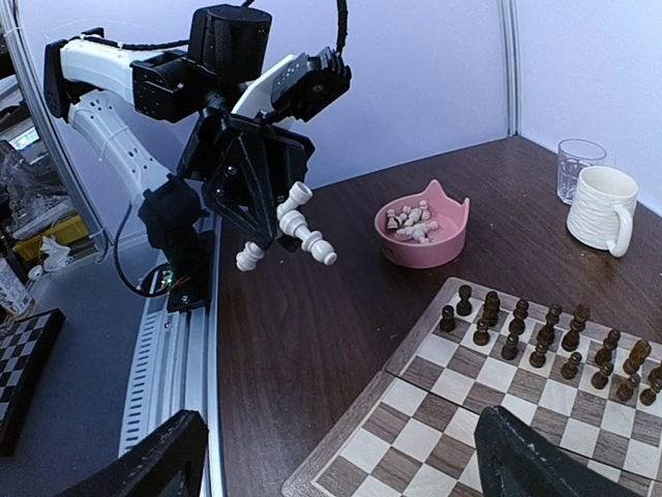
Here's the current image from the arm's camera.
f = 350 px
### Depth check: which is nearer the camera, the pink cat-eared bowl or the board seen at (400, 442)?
board

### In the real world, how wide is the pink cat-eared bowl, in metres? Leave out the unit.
0.133

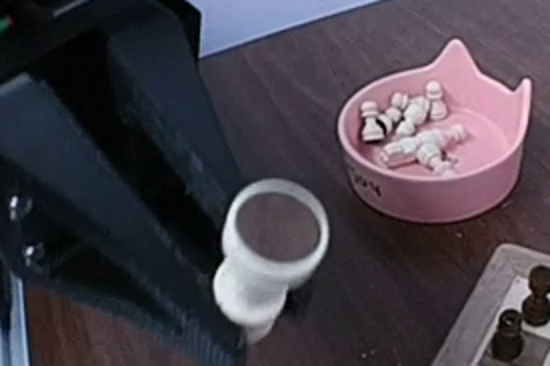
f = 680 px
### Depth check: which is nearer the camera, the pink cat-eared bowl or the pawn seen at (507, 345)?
pawn

